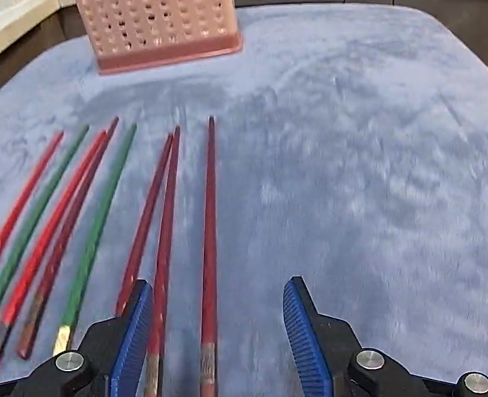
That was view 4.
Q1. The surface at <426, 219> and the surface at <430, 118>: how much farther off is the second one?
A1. about 7.2 centimeters

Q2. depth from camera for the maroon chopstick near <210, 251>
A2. about 21.1 centimeters

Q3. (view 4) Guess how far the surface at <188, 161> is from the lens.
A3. about 27.6 centimeters

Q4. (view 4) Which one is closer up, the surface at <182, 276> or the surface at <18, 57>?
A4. the surface at <182, 276>

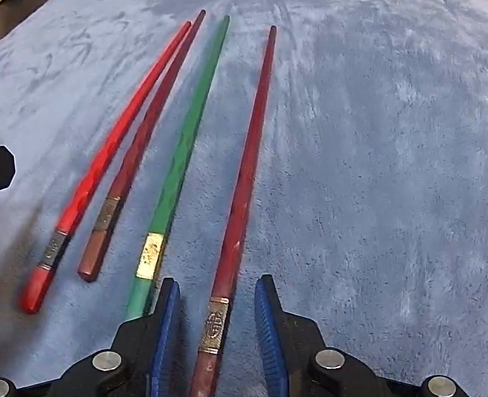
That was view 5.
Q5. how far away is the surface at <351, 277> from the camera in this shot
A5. about 12.7 centimeters

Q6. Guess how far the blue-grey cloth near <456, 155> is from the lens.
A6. about 15.3 centimeters

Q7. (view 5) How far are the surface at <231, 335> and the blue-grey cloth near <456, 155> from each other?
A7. about 12.7 centimeters

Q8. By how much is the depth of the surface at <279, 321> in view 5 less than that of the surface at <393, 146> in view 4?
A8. 16.3 centimeters

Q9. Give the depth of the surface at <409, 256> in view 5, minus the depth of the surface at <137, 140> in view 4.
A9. -18.0 centimeters

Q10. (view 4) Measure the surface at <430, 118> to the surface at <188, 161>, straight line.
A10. about 20.1 centimeters

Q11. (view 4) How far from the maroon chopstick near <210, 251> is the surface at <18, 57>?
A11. about 67.4 centimeters

